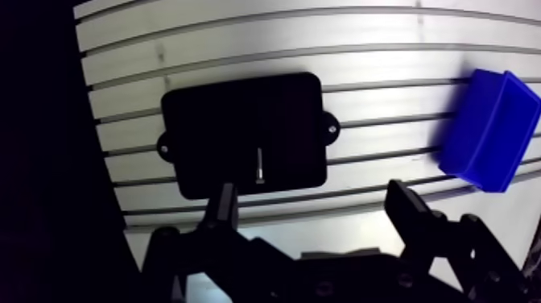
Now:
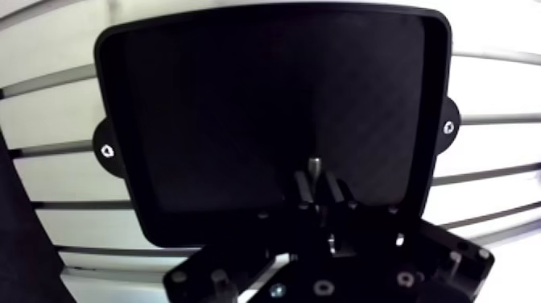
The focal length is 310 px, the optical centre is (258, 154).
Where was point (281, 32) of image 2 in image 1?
[240, 93]
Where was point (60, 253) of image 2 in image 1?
[125, 216]
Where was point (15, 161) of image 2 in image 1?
[105, 158]
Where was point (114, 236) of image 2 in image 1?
[162, 200]
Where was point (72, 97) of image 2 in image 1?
[146, 124]
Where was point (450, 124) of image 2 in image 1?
[333, 127]
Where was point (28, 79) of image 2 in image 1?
[120, 114]
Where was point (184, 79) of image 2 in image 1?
[201, 114]
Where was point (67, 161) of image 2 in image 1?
[139, 157]
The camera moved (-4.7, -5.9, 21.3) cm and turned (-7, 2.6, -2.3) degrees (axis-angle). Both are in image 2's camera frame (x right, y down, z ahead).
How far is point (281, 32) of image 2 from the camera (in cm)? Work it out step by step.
In image 1: (240, 93)
Lens distortion: too large to triangulate
Depth ≈ 15.1 cm
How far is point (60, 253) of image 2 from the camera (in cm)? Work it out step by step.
In image 1: (125, 216)
Lens distortion: too large to triangulate
Depth ≈ 24.0 cm
